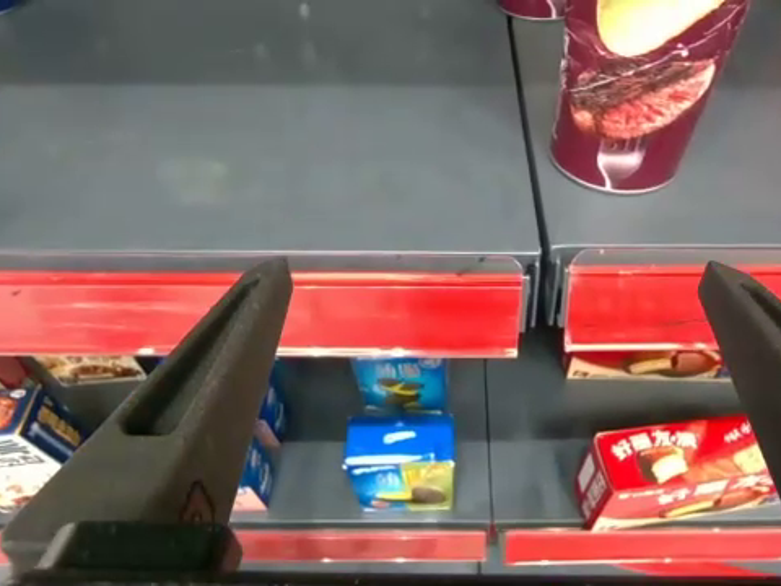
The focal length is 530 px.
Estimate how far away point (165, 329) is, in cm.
23.9
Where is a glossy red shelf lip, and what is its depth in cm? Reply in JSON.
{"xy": [17, 311], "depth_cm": 23.5}
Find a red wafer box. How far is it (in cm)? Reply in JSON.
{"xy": [671, 471], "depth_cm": 47.3}
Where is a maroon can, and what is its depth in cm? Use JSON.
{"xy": [646, 46], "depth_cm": 19.9}
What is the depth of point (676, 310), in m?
0.232
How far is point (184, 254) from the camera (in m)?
0.230
